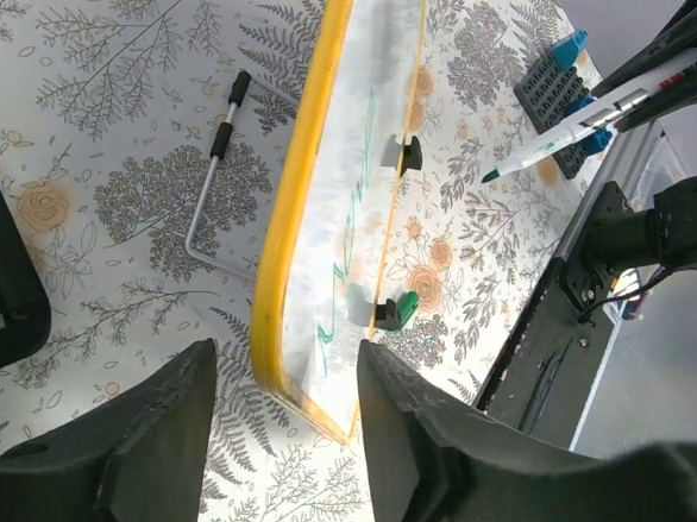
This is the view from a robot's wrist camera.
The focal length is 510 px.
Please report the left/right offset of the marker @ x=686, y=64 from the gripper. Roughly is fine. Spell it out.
Right: fourteen centimetres.
